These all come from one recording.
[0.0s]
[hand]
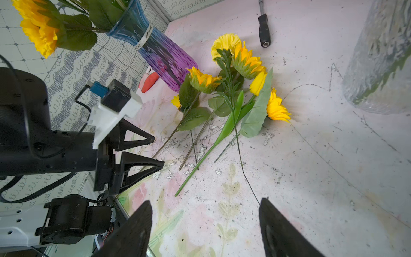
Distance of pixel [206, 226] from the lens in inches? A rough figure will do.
10

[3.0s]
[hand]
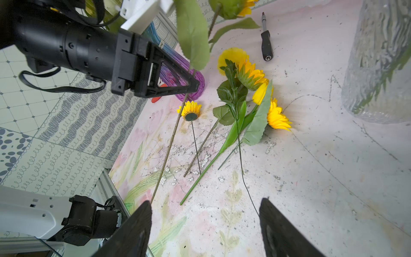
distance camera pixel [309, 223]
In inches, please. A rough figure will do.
8

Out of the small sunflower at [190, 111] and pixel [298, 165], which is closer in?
pixel [298, 165]

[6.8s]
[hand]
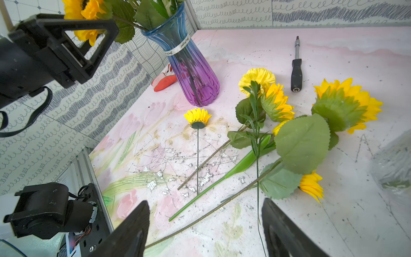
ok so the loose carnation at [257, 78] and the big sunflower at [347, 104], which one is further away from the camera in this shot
loose carnation

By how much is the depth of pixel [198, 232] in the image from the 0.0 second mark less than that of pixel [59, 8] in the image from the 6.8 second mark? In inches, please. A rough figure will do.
6

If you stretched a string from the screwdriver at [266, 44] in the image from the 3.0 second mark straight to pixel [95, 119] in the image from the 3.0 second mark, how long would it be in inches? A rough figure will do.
27

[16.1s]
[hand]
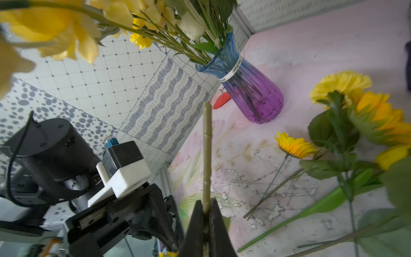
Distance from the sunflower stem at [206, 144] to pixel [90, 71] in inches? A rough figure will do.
25

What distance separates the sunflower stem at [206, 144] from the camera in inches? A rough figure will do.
3

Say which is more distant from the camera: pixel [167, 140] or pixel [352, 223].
pixel [167, 140]

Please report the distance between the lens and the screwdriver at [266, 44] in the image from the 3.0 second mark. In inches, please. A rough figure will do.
14

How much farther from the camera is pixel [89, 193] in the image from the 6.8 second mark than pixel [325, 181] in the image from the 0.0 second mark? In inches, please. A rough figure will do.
9

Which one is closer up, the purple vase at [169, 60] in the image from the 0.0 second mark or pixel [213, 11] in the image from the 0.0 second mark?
purple vase at [169, 60] in the image from the 0.0 second mark

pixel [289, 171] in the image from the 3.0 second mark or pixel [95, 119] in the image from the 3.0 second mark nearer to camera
pixel [289, 171] in the image from the 3.0 second mark

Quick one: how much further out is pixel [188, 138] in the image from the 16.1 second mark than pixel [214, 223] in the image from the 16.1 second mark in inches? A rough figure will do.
23

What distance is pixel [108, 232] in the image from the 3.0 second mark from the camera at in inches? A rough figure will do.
15

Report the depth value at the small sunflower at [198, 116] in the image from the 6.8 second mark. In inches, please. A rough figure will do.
14

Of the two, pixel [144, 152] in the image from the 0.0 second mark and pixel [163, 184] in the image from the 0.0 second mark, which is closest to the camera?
pixel [163, 184] in the image from the 0.0 second mark

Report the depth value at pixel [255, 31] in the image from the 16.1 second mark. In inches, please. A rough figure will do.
27

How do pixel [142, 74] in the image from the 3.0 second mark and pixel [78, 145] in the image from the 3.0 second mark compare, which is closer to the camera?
pixel [142, 74] in the image from the 3.0 second mark

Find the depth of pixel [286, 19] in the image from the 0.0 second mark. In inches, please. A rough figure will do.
13

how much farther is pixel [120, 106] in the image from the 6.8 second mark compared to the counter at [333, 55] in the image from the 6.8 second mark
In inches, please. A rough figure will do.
12

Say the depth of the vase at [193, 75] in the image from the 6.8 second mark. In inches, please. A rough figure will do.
14

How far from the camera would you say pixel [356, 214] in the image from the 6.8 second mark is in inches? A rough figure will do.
8

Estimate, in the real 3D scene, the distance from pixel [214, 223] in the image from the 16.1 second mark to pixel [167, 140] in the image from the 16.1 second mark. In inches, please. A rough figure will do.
26

